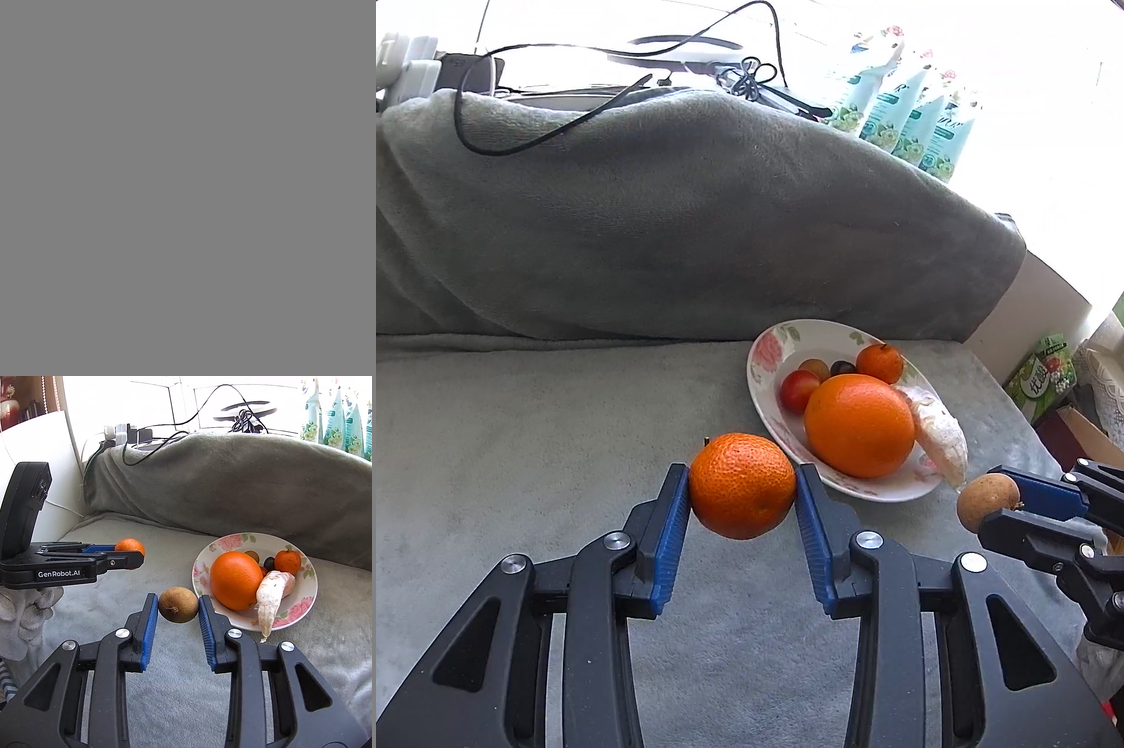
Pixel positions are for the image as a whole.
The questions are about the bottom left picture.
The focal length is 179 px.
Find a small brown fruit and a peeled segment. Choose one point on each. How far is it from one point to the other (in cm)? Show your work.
Small brown fruit: at (178, 604), depth ≈ 10.9 cm
Peeled segment: at (271, 597), depth ≈ 14.7 cm
Offset across the image ≈ 8.9 cm
Depth offset = 14.7 − 10.9 = 3.8 cm
Straight-line distance = √(offset across the image² + depth offset²) = √(8.9² + 3.8²) = 9.7 cm
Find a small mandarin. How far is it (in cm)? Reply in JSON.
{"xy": [286, 561], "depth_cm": 20.3}
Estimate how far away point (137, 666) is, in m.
0.06
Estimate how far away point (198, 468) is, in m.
0.26
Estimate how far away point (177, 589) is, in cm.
11.8
